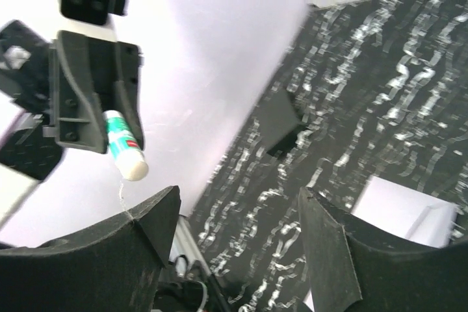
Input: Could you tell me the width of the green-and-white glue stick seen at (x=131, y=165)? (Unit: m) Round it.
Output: Around 0.02 metres, I'd say.
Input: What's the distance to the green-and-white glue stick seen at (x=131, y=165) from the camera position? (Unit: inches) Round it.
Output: Maybe 7 inches.
